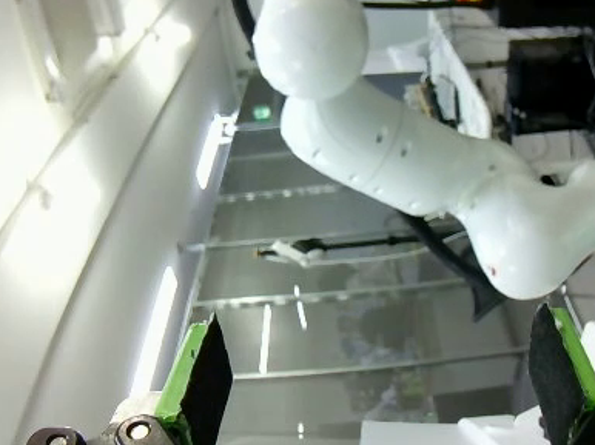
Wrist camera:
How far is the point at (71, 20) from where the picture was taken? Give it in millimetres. Around 2572 mm.
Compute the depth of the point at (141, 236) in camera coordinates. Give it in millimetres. Roughly 3244 mm.
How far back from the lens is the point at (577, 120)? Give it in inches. That's 101 in.
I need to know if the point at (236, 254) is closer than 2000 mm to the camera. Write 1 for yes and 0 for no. 0
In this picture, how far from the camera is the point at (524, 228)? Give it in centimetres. The depth is 59 cm.
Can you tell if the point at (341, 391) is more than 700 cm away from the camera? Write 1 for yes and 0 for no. 0
